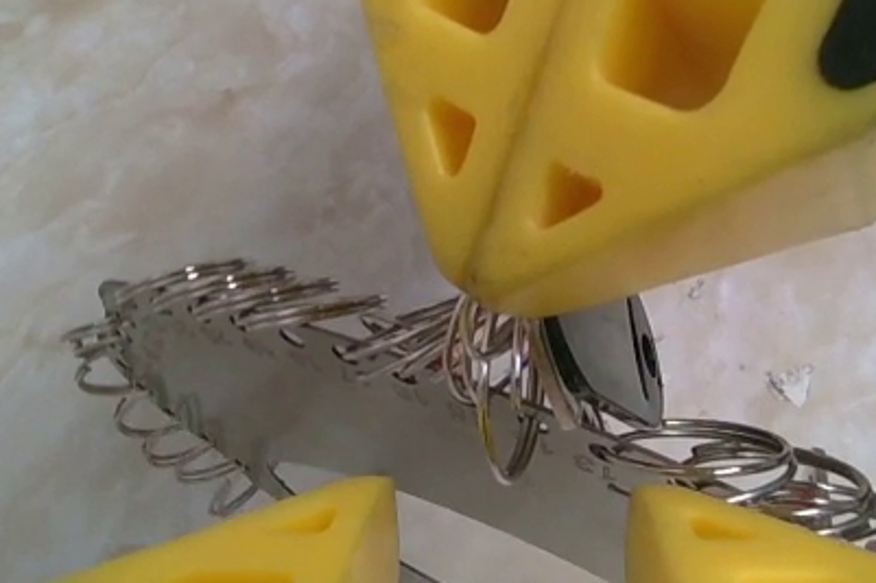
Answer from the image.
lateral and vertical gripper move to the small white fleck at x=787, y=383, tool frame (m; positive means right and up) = (+0.090, -0.102)
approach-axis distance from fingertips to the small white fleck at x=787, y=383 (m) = 0.159
